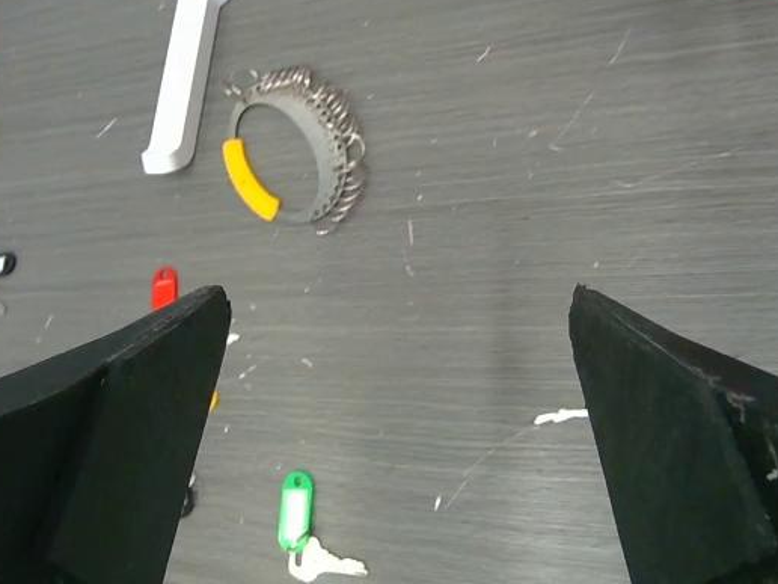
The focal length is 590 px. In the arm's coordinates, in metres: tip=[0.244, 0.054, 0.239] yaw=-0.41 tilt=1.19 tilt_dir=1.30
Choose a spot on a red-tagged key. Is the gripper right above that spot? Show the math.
Red-tagged key: at (166, 278)
Where the gripper would land: (527, 362)
Offset right in the picture: about -0.274 m
Offset up in the picture: about 0.071 m
Picture right, in the arm's axes = (cos(yaw), sin(yaw)) = (cos(-0.41), sin(-0.41)) = (0.917, -0.399)
Picture up, in the arm's axes = (-sin(yaw), cos(yaw)) = (0.399, 0.917)
Move = offset right * picture right + offset up * picture up = -0.274 * (0.917, -0.399) + 0.071 * (0.399, 0.917) = (-0.223, 0.174) m
New position = tip + move = (0.244, 0.054) + (-0.223, 0.174) = (0.021, 0.228) m
Length of the move = sqrt((-0.223)^2 + 0.174^2) = 0.283 m
Lined up (within 0.02 m)? 0.283 >= 0.02, so no
